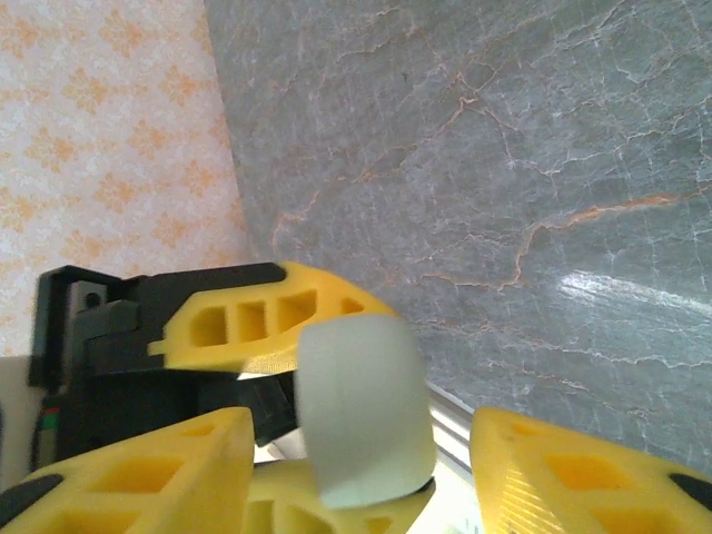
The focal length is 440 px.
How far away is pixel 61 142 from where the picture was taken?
591 millimetres

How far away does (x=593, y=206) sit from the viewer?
0.761ft

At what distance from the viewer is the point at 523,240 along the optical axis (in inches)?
10.81

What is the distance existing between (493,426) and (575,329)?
212 millimetres

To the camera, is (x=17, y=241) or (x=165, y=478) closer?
(x=165, y=478)

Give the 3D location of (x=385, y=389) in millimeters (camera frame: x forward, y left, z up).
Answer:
(94, -5, -27)

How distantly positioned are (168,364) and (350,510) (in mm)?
59

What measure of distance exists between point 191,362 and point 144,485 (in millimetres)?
43

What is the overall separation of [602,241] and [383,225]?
0.19m

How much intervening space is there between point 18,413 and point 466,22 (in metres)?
0.28

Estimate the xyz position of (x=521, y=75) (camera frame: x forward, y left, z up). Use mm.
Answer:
(244, -91, 106)

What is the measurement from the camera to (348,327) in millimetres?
100

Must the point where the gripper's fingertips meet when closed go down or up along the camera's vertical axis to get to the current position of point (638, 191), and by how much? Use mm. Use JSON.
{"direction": "up", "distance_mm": 70}

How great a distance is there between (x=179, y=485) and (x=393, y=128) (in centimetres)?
31.8

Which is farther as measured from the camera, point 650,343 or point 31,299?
point 31,299

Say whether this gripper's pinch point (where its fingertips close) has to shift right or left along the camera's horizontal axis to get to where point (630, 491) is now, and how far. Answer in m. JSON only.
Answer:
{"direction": "right", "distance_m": 0.037}

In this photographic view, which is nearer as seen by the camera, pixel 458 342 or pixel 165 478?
pixel 165 478

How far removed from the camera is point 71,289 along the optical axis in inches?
5.05

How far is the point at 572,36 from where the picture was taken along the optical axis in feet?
0.71

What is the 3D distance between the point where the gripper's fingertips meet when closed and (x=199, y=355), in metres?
0.05

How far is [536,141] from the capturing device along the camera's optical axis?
24.8 cm

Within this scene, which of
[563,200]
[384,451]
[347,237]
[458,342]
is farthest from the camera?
[347,237]

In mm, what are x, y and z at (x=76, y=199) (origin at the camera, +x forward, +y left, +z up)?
(617, 407, 91)

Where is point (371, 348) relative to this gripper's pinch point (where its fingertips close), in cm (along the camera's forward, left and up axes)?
(0.3, -0.2, 1.6)

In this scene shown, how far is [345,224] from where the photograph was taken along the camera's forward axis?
0.44m

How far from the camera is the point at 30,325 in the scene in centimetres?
61.7

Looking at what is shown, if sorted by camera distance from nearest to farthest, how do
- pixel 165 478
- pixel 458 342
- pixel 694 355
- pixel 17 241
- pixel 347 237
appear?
1. pixel 165 478
2. pixel 694 355
3. pixel 458 342
4. pixel 347 237
5. pixel 17 241
